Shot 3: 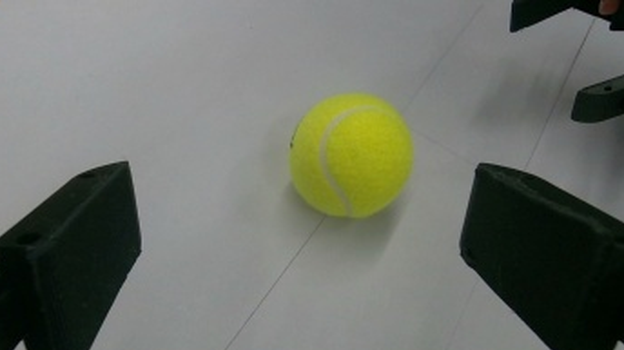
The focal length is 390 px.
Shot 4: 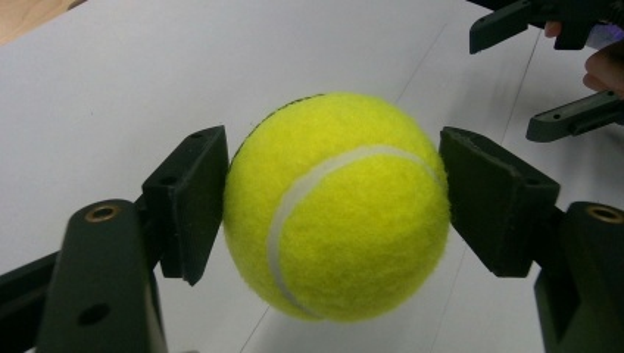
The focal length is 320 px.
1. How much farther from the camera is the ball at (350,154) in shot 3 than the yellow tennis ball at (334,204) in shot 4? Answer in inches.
4.2 inches.
